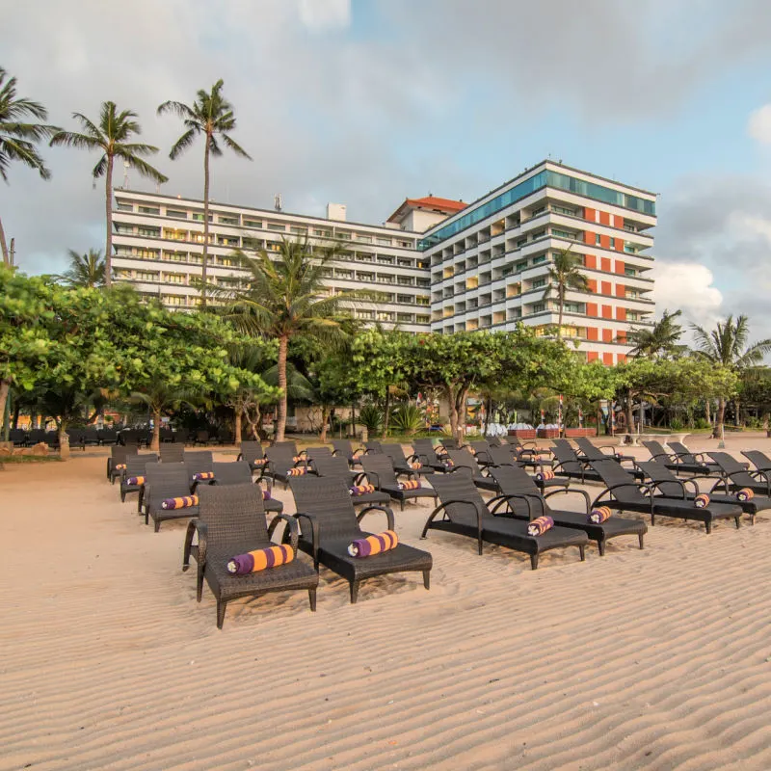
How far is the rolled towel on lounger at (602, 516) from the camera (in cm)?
628.5
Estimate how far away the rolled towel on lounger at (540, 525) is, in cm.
567.8
